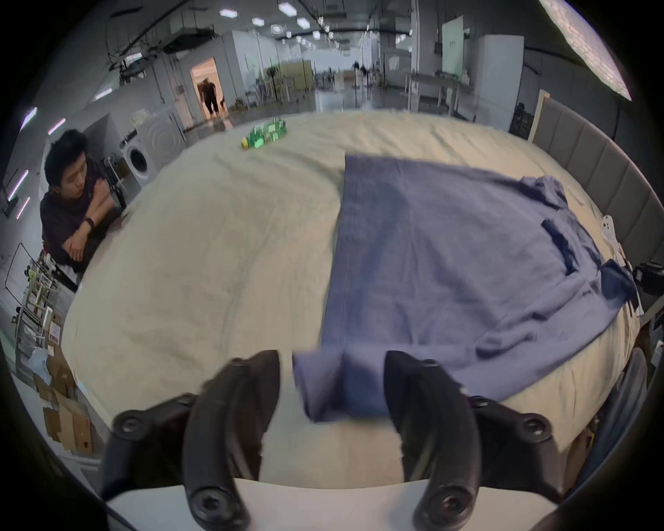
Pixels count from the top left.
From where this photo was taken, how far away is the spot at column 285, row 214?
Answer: 27 centimetres
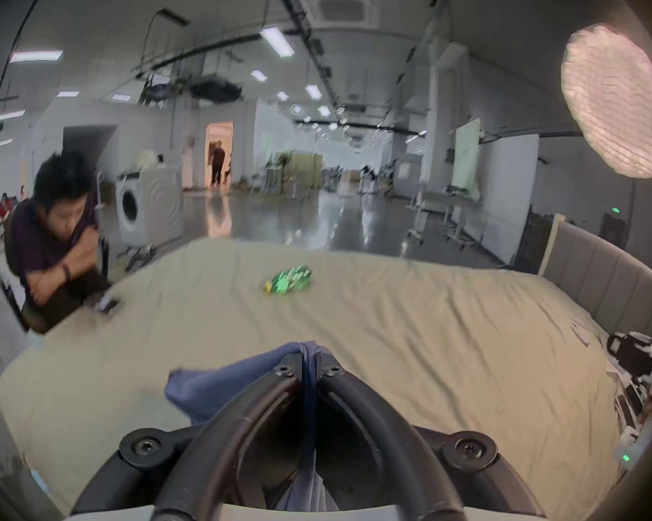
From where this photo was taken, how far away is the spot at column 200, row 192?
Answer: 574 centimetres
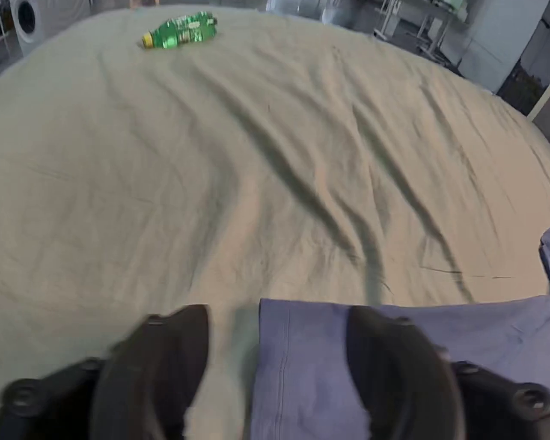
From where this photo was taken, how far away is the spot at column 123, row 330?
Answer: 14 centimetres
